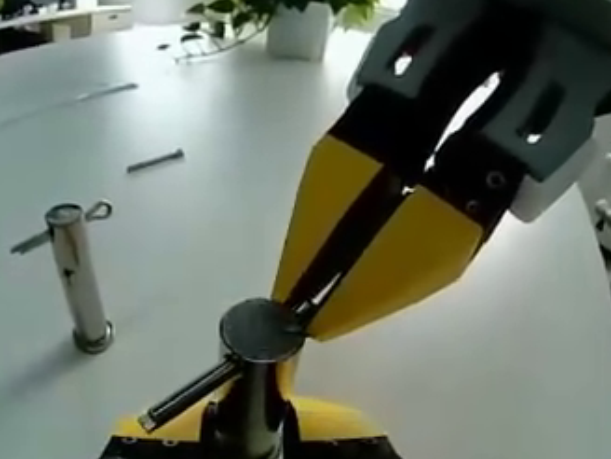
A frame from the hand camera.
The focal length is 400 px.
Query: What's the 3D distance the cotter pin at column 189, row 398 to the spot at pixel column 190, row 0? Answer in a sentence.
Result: The straight-line distance between the cotter pin at column 189, row 398 and the spot at pixel column 190, row 0 is 3.522 m.
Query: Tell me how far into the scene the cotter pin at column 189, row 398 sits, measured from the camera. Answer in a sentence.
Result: From the viewpoint of this photo, the cotter pin at column 189, row 398 is 0.074 m away.
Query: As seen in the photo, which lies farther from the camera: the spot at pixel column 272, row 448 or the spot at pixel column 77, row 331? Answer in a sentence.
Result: In terms of distance to the camera, between the spot at pixel column 272, row 448 and the spot at pixel column 77, row 331 the larger belongs to the spot at pixel column 77, row 331.
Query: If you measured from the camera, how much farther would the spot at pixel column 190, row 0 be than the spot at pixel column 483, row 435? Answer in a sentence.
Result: With the spot at pixel column 483, row 435 set to zero depth, the spot at pixel column 190, row 0 sits at 2.713 m.
